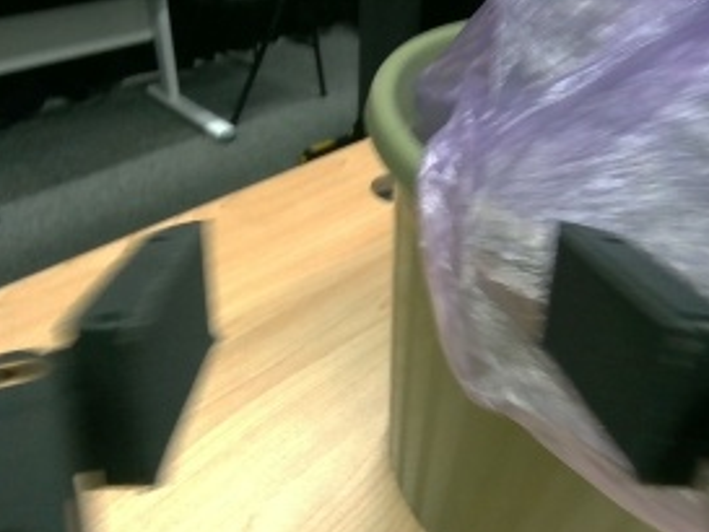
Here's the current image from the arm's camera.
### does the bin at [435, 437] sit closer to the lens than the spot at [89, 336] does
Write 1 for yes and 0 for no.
0

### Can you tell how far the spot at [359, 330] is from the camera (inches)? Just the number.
14.7

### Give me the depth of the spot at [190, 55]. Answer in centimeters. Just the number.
215.1

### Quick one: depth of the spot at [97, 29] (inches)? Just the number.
69.4

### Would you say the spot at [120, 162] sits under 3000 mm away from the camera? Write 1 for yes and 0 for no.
1

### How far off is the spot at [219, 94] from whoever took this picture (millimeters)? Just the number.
2086

